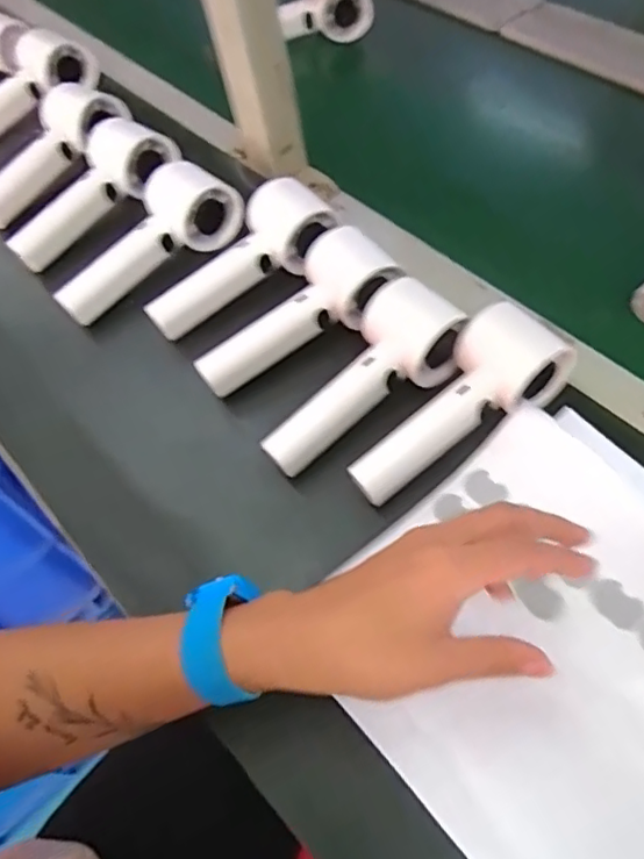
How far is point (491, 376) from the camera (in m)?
0.400
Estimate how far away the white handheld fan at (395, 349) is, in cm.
44.1
